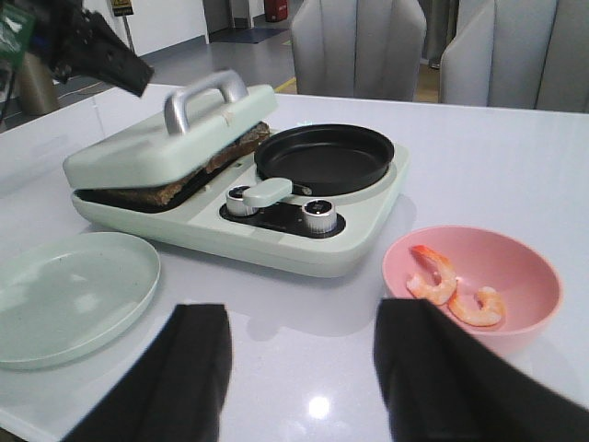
Which object has the greater depth, the point at [500, 173] or the point at [549, 376]?
point at [500, 173]
Tell me the distance between the point at [500, 173] and the point at [549, 376]. [inches] Leave out the unit.
13.3
How far into the scene is the point at [64, 364], counting from the camera (inches)? Leave out the unit.
15.2
I need to know if the point at [313, 233] is closer than 40 inches to the camera.
Yes.
From where this photo was taken, how far away is the point at [375, 307] (inches)? Leave out the unit.
16.4
what is distance of the point at [295, 215] to the camera
[inches] Leave out the unit.
17.6
Determine the distance from the point at [64, 364] to the point at [375, 307]. [inches] Leave out the unit.
10.8
